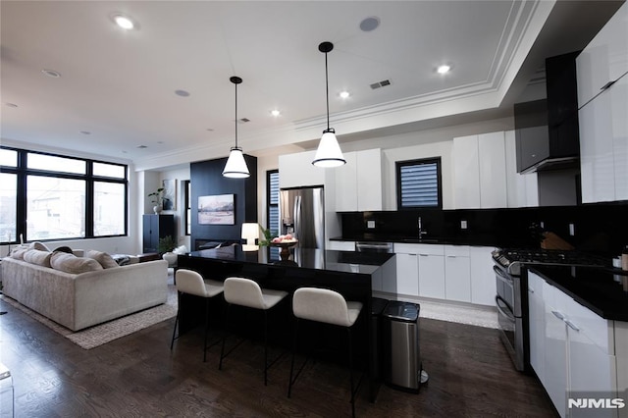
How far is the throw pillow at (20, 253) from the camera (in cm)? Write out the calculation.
Opposite edges: (9, 257), (29, 247)
Physical size ≈ 37.2 cm
Size in the image = √((29 − 9)² + (257 − 247)²) = 22 px
Focal length ≈ 260 px
Depth = focal length × physical size ÷ size in the image = 260 × 37.2 ÷ 22 = 439.6 cm
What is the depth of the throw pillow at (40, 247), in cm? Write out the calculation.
Opposite edges: (30, 247), (49, 250)
Physical size ≈ 35.8 cm
Size in the image = √((49 − 30)² + (250 − 247)²) = 19 px
Depth = focal length × physical size ÷ size in the image = 260 × 35.8 ÷ 19 = 489.9 cm
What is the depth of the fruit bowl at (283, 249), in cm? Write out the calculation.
Opposite edges: (270, 244), (297, 244)
Physical size ≈ 27.2 cm
Size in the image = 297 − 270 = 27 px
Depth = focal length × physical size ÷ size in the image = 260 × 27.2 ÷ 27 = 261.9 cm
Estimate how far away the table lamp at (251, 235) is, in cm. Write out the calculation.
Opposite edges: (250, 222), (250, 250)
Physical size ≈ 37.9 cm
Size in the image = 250 − 222 = 28 px
Depth = focal length × physical size ÷ size in the image = 260 × 37.9 ÷ 28 = 351.9 cm
